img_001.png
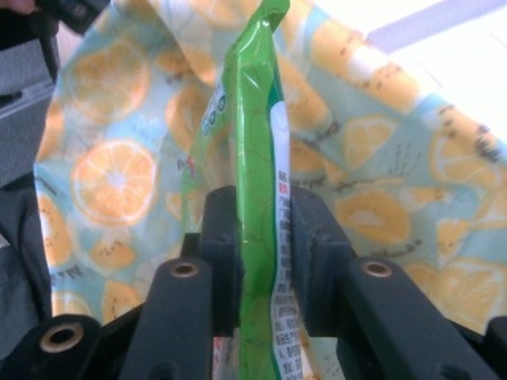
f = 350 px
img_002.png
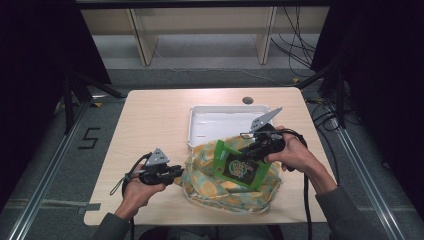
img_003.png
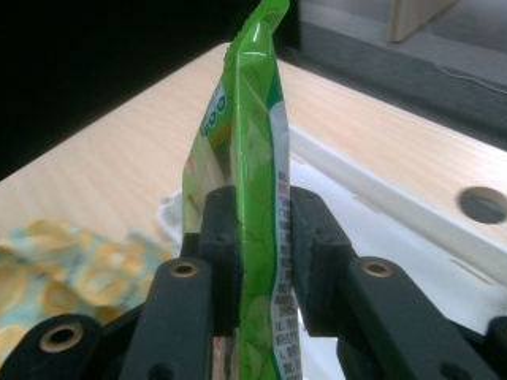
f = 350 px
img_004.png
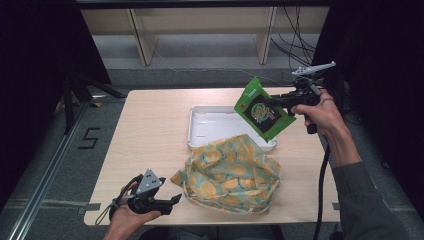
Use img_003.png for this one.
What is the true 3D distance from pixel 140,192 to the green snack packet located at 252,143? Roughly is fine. 0.42 meters
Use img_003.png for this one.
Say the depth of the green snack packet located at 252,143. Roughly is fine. 0.09 meters
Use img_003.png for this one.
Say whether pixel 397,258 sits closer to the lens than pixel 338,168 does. yes
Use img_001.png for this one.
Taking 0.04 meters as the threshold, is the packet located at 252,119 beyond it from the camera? yes
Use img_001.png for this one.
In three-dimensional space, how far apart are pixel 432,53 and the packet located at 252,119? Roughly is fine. 0.28 meters
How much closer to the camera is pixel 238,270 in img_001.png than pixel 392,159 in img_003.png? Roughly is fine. 0.36 meters
